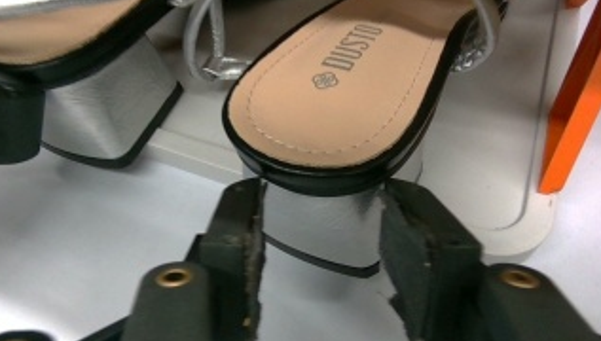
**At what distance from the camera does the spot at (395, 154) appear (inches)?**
Around 3.4 inches

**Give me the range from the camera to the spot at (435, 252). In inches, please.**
Around 2.8 inches

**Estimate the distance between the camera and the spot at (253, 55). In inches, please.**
Around 7.9 inches

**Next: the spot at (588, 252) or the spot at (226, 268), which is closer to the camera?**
The spot at (226, 268)

